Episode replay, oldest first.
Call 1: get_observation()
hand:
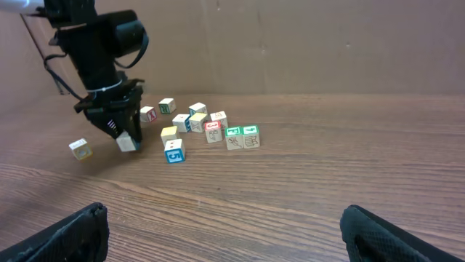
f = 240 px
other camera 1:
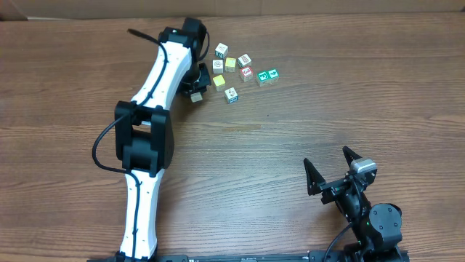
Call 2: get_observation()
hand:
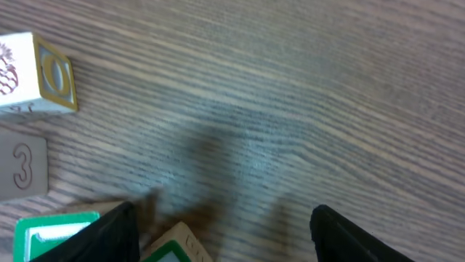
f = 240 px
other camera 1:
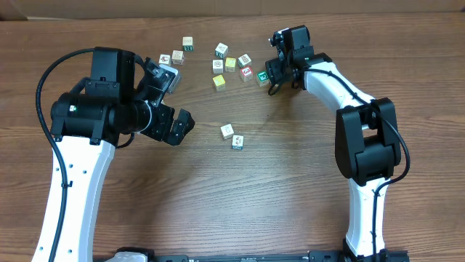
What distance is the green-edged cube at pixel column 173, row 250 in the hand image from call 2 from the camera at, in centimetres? 8.9 cm
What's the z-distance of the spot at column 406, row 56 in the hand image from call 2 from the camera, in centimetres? 14.7 cm
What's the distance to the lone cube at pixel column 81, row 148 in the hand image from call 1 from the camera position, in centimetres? 47.5 cm
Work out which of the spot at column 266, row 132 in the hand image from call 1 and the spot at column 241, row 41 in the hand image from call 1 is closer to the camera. The spot at column 266, row 132 in the hand image from call 1
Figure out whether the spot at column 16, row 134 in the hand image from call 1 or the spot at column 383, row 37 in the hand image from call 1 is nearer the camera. The spot at column 383, row 37 in the hand image from call 1
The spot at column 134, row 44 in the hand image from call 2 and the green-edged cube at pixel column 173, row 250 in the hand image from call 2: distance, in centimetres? 10.8 cm
